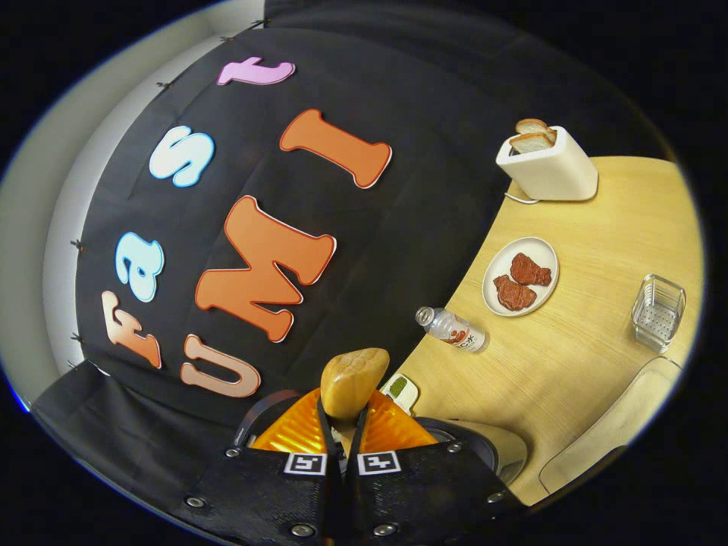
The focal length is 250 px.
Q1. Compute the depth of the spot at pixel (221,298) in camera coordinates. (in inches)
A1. 23.4 in

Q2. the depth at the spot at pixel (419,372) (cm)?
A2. 65.5 cm

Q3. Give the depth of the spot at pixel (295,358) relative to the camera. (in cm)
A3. 69.3 cm

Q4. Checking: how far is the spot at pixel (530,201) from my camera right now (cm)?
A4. 52.0 cm

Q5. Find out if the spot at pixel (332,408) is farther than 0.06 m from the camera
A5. yes

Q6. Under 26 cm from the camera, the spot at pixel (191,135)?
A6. no

